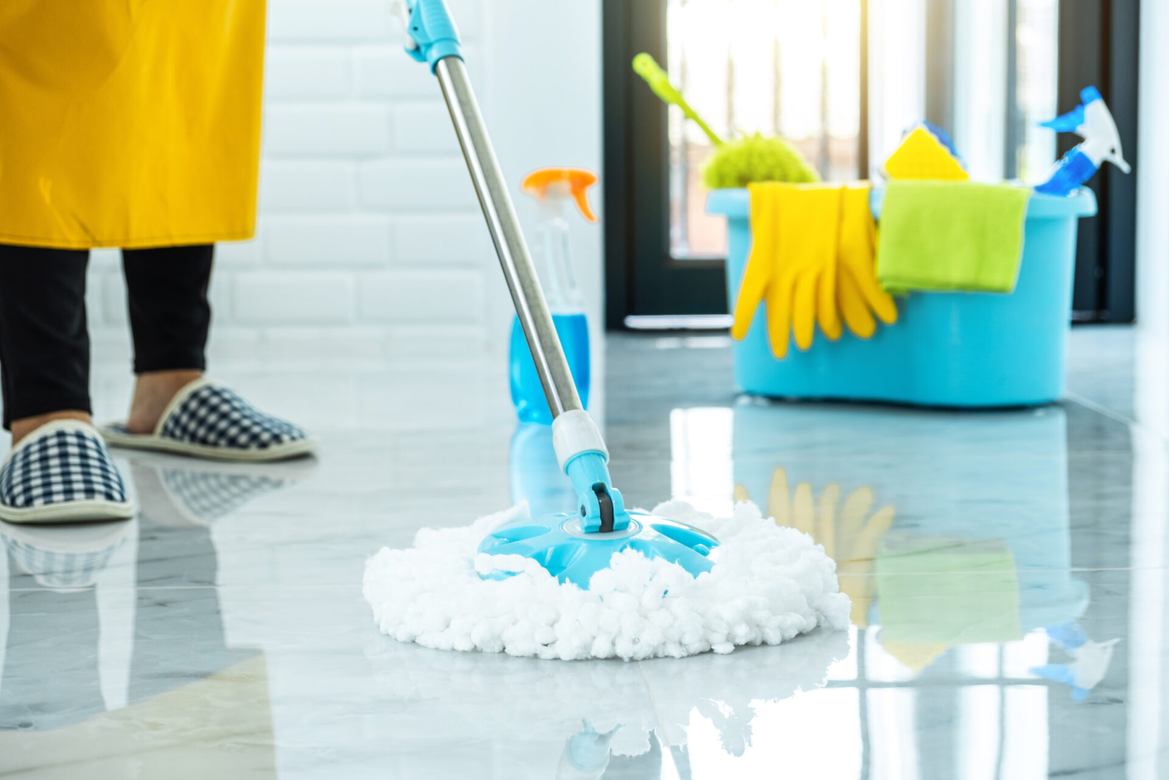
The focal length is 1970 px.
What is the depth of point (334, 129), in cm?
283.3
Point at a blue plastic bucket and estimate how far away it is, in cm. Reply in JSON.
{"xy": [931, 326], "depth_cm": 215.1}
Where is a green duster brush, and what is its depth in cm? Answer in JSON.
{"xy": [734, 152], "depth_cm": 227.8}
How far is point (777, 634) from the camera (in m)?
1.33
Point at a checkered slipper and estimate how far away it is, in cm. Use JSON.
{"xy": [217, 428], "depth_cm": 193.1}
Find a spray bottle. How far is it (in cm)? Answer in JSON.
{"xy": [553, 290], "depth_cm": 209.9}
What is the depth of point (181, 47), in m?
1.80
